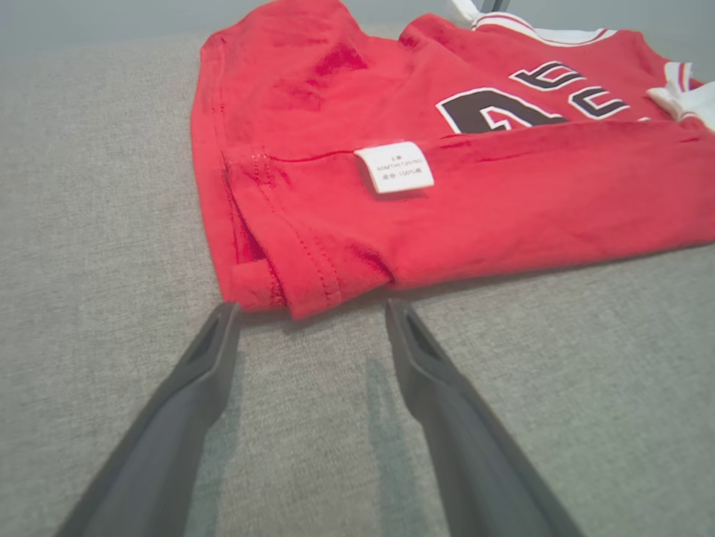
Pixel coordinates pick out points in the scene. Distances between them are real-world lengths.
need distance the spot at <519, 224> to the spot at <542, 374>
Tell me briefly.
About 58 mm apart.
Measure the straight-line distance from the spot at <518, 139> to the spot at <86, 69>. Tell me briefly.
271 mm
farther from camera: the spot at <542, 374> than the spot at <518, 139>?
no
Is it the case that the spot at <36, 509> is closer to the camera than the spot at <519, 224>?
yes
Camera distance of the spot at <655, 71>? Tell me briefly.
310 mm from the camera.
